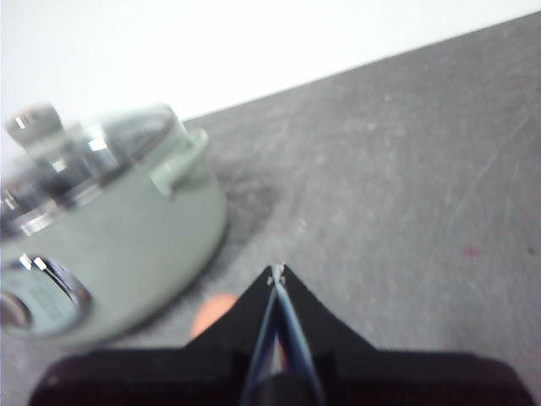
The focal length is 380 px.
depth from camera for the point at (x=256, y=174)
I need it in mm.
approx. 529 mm
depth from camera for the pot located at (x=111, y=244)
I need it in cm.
approx. 30.0 cm
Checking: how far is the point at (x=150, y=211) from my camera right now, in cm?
approx. 31.4 cm
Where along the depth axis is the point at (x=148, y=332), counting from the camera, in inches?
approx. 13.7 in
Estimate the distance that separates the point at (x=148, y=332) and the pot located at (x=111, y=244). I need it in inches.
approx. 3.9 in
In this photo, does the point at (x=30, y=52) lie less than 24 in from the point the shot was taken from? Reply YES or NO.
NO
